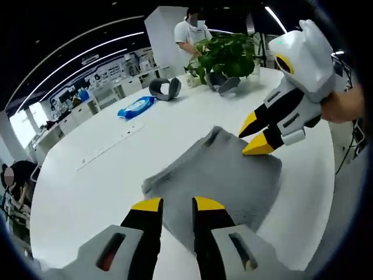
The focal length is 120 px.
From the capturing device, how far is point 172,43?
2290 mm

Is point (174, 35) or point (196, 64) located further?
point (174, 35)

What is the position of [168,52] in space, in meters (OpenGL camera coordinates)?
(-0.367, 2.306, -2.543)

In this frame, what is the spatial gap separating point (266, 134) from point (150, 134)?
0.31m

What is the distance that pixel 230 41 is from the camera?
1.293ft

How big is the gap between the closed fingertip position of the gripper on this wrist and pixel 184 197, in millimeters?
49

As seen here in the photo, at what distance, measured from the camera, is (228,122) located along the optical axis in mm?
334

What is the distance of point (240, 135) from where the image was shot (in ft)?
0.64

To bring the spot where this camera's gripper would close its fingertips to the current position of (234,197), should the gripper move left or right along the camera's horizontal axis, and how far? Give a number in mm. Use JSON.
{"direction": "right", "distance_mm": 70}

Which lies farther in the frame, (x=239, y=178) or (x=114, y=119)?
(x=114, y=119)

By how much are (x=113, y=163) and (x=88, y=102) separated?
2494 millimetres

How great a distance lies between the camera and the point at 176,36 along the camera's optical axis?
948 mm

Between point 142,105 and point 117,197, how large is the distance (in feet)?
1.39

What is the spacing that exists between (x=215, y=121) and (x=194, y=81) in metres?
0.38

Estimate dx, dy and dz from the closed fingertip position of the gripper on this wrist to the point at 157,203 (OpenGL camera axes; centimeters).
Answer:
(-1.8, 0.0, 3.1)

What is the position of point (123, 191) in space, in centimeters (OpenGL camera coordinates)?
(-12.2, -10.1, -22.2)

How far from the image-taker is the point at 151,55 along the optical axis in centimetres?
472.3

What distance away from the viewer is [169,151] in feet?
0.95

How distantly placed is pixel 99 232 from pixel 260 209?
0.28 meters

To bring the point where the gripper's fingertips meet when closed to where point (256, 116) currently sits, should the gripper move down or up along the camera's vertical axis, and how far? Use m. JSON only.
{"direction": "up", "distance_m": 0.089}

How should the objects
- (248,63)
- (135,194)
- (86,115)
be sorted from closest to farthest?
1. (135,194)
2. (248,63)
3. (86,115)

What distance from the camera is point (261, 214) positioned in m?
0.13

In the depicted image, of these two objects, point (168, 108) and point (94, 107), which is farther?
point (94, 107)

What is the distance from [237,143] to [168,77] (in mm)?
3437

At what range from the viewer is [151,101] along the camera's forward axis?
56.1cm

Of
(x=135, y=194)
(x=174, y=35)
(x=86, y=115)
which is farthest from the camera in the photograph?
(x=174, y=35)

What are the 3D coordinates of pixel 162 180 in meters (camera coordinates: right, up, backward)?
(-0.033, -0.062, -0.196)
